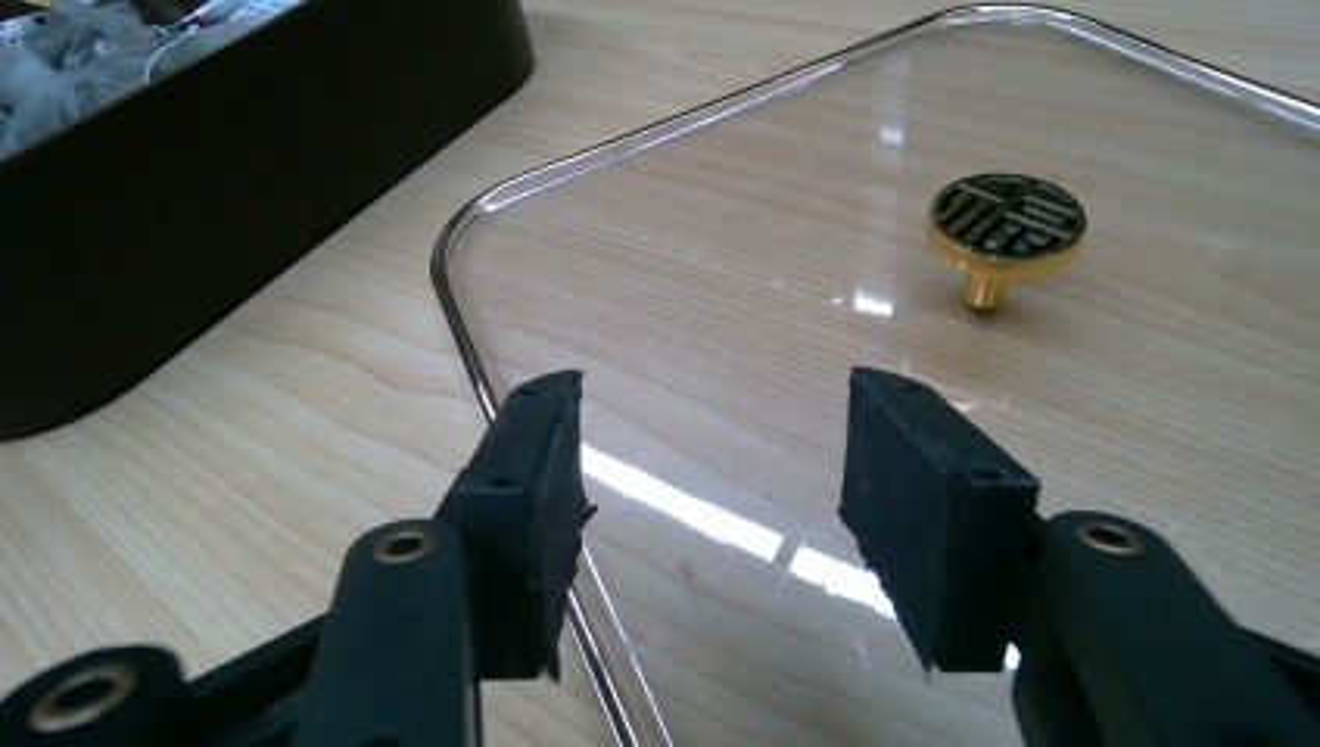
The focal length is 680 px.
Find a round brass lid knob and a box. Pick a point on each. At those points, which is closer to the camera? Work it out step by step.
Round brass lid knob: at (1007, 225), depth ≈ 15.0 cm
Box: at (175, 197), depth ≈ 18.4 cm
Depths: 15.0 < 18.4
Answer: round brass lid knob
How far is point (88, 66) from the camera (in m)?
0.20
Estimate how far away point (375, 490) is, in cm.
16.1
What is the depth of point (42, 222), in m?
0.16
